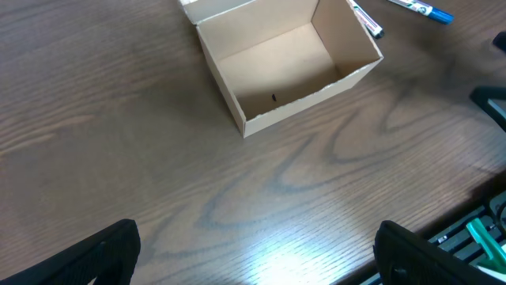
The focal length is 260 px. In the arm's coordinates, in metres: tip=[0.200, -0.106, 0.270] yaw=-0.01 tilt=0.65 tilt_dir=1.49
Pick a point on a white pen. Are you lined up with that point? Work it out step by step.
White pen: at (378, 28)
Spot straight below the gripper: (242, 204)
Offset right in the picture ≈ 0.213 m
Offset up in the picture ≈ 0.280 m
Picture right, in the arm's axes = (cos(yaw), sin(yaw)) = (cos(-0.01), sin(-0.01)) = (1.000, -0.010)
Picture up, in the arm's axes = (-sin(yaw), cos(yaw)) = (0.010, 1.000)
Move = offset right × picture right + offset up × picture up = 0.213 × (1.000, -0.010) + 0.280 × (0.010, 1.000) = (0.216, 0.278) m
Goal = tip + move = (0.200, -0.106) + (0.216, 0.278) = (0.416, 0.172) m
Distance to move = √(0.216² + 0.278²) = 0.352 m
Lined up (within 0.02 m)? 0.352 ≥ 0.02, so no
